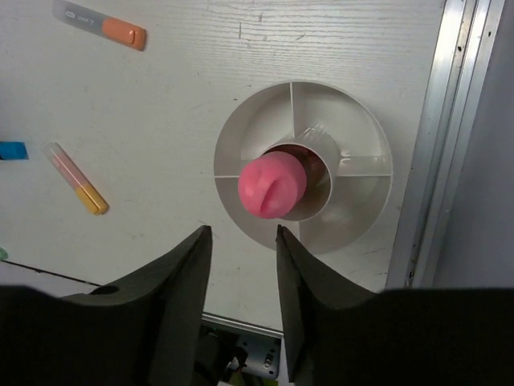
Query: What left-right shift would put the TCP in line with the orange-capped grey marker located at (97, 23)?
A) 7.0 inches right
B) 7.0 inches left
Result: B
